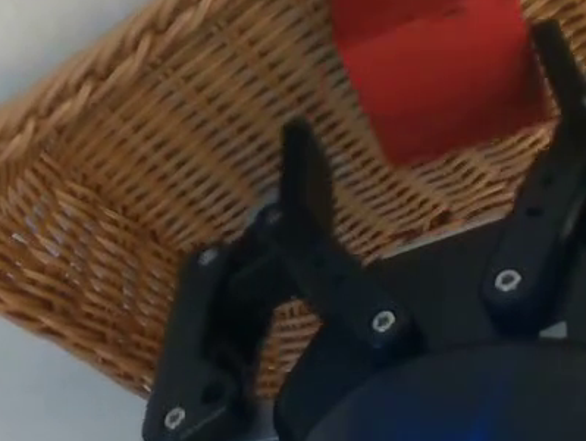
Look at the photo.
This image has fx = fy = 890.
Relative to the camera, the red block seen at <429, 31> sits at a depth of 21.9cm.
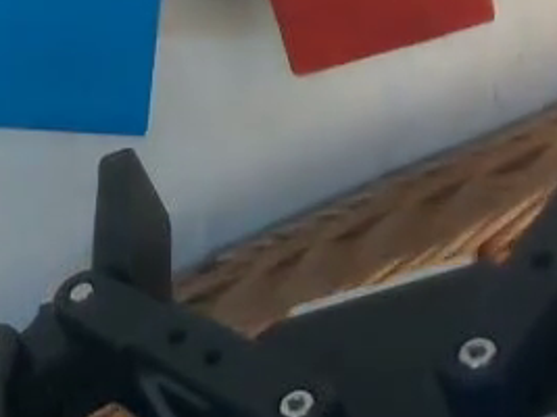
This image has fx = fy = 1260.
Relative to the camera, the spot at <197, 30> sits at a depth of 35.5cm.
